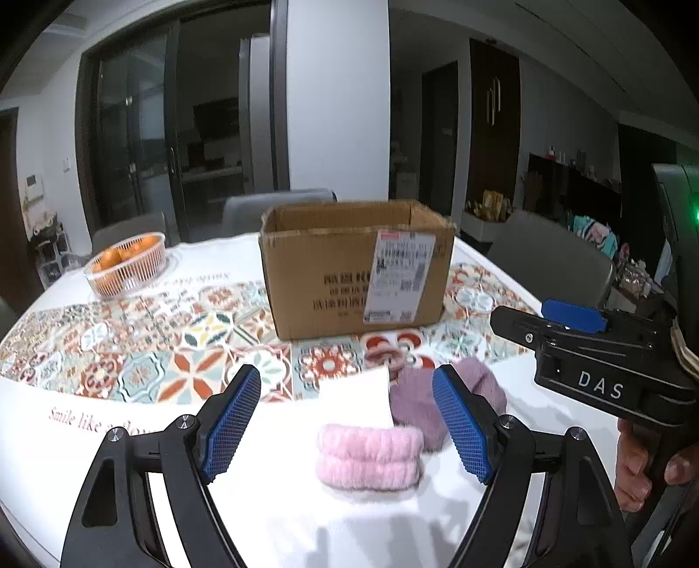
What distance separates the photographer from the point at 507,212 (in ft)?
7.384

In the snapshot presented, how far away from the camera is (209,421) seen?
7.5cm

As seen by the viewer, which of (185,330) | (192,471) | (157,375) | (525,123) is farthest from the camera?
(525,123)

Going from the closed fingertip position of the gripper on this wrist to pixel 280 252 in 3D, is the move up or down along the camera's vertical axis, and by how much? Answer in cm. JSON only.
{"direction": "up", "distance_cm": 8.3}

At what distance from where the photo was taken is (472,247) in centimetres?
246.6

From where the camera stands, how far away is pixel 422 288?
33.9cm

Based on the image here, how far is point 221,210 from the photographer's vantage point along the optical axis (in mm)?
3067

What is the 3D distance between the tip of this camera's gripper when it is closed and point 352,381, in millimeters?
166

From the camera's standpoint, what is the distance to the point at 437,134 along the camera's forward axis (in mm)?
2712

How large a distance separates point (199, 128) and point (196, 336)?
12.076ft

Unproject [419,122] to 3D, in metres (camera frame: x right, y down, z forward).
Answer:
(0.997, -2.385, 3.025)

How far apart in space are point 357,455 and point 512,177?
3108 mm

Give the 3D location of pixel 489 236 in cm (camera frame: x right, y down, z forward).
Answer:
(133.2, -56.8, 220.6)

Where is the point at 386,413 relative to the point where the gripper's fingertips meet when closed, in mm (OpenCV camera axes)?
(39, 76, 107)

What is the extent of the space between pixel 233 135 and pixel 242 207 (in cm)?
302.6

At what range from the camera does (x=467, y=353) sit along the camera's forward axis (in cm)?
33.1

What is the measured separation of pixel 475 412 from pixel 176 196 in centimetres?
185.6

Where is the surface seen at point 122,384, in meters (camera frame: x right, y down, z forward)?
(-0.315, 0.122, 0.264)

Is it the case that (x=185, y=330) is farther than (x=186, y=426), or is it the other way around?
(x=185, y=330)

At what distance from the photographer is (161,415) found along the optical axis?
238 millimetres

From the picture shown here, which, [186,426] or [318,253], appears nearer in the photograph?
[186,426]

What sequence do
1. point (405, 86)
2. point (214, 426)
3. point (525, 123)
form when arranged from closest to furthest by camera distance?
point (214, 426), point (525, 123), point (405, 86)

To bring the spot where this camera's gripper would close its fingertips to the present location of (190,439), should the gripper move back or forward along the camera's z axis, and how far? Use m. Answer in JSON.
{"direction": "back", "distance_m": 0.064}

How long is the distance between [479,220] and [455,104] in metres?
1.361

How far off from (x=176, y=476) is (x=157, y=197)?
2.208m

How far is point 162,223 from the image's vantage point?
2.332ft
